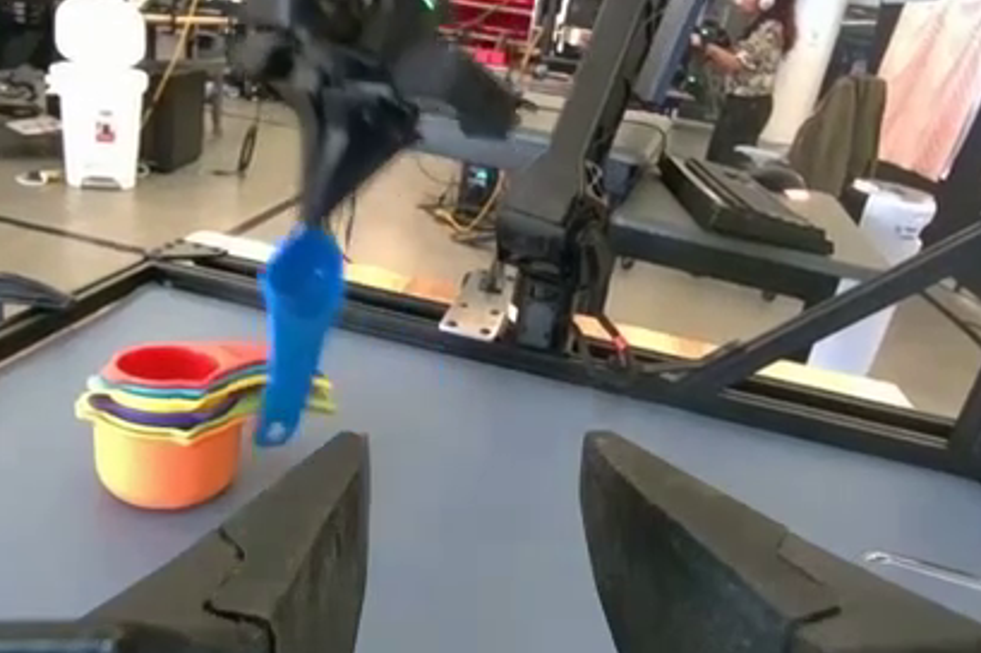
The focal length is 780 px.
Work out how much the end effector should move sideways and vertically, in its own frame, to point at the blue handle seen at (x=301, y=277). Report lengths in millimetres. 70 millimetres to the left, 64 millimetres down
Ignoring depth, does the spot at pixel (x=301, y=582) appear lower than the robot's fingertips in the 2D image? yes
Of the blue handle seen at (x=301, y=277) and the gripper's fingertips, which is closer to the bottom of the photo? the gripper's fingertips
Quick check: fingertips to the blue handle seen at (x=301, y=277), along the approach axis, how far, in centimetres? around 31.8 centimetres
